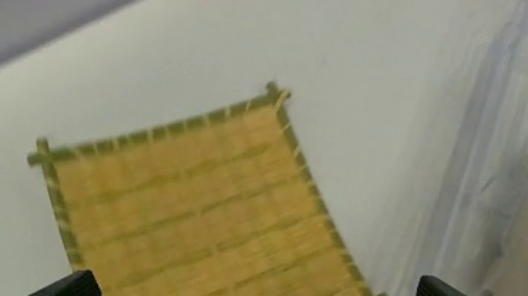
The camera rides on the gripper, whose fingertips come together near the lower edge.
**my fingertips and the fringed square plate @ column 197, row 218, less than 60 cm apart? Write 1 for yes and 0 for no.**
1

